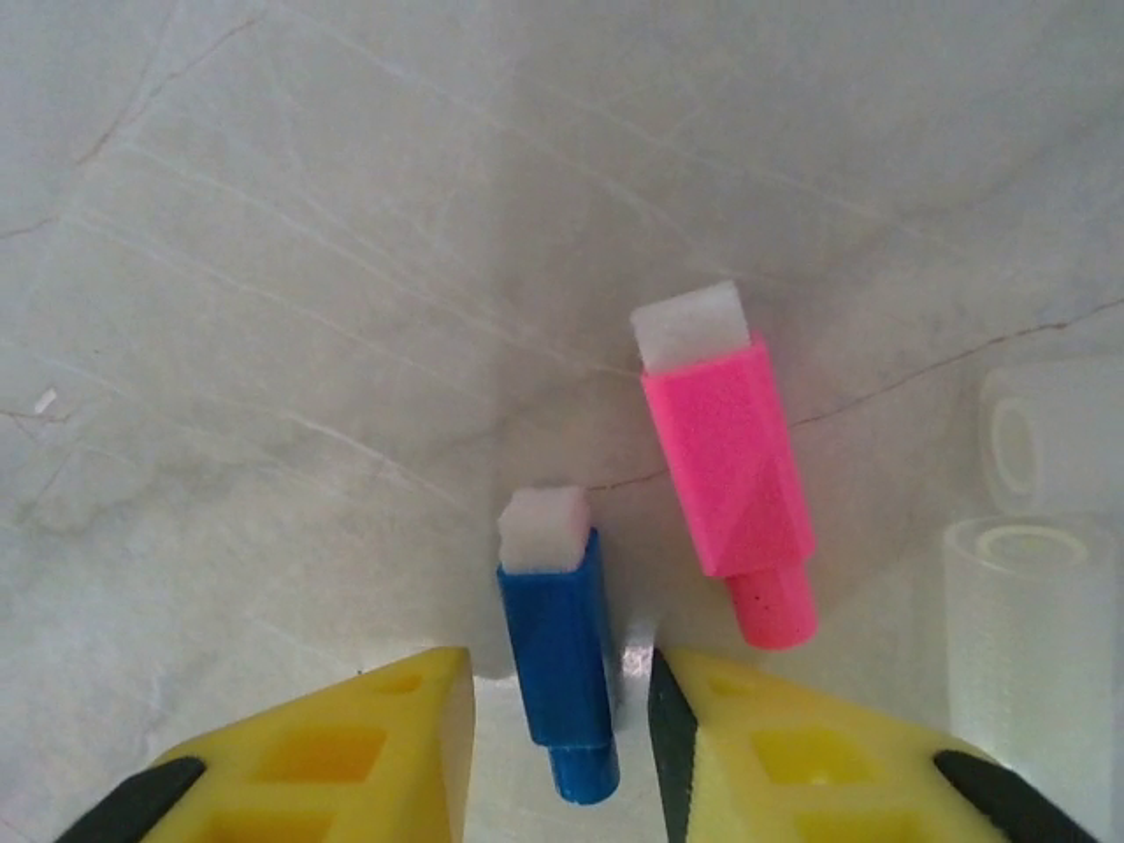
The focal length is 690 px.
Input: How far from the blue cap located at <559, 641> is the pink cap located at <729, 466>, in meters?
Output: 0.029 meters
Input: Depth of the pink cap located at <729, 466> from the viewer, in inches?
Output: 2.8 inches
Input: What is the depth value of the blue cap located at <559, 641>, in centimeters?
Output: 8.0 centimeters
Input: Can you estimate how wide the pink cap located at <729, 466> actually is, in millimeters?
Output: 12 millimeters
